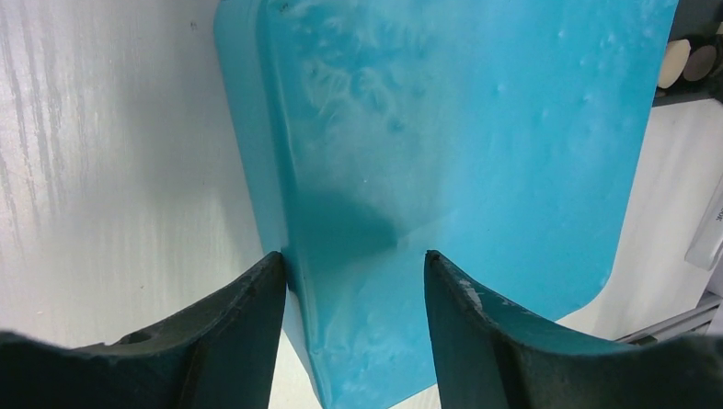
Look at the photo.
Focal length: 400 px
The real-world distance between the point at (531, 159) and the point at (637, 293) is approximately 39.3 centimeters.
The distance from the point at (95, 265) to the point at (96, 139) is 5.2 centimeters.
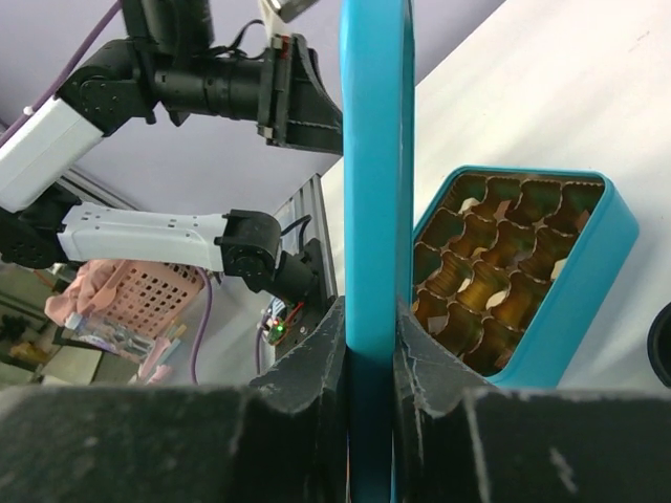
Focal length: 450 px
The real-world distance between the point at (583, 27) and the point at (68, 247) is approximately 68.4 centimeters.
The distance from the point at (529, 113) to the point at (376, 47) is 50.4 centimeters.
